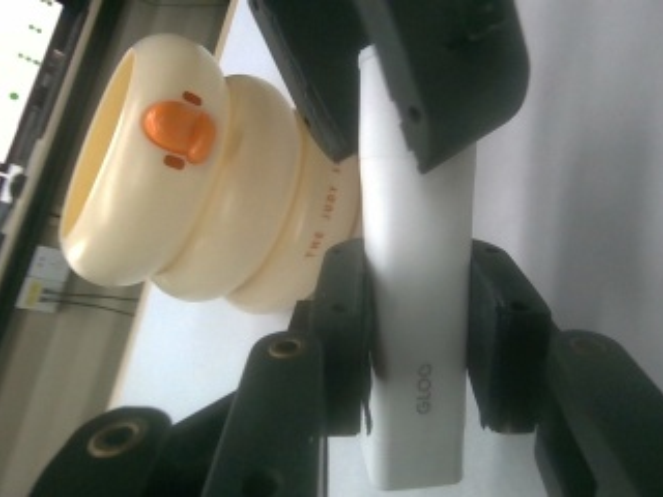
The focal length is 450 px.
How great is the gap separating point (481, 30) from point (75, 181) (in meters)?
0.201

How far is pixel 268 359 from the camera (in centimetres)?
6.9

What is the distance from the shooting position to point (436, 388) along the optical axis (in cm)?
9.0

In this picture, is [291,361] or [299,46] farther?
[299,46]

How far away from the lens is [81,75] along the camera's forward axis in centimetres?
147.6

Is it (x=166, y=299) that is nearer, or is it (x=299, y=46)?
(x=299, y=46)

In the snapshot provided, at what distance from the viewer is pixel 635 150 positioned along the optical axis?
0.116 meters

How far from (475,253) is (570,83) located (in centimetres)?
8.2

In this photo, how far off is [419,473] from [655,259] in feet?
0.255

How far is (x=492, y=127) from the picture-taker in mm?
72

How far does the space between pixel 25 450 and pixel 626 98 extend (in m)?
1.648

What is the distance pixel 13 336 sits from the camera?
1.288 meters

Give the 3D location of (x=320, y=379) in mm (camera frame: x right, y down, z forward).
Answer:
(-1, 19, 64)

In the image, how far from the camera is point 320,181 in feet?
0.606

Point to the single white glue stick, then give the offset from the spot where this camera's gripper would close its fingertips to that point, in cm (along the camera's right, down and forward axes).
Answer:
(413, 311), offset (-0.3, 0.5, -2.5)

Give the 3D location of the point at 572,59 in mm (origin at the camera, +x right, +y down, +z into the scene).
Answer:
(78, -62, 139)

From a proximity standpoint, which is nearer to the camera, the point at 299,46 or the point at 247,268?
the point at 299,46

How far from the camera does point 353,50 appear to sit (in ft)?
0.351
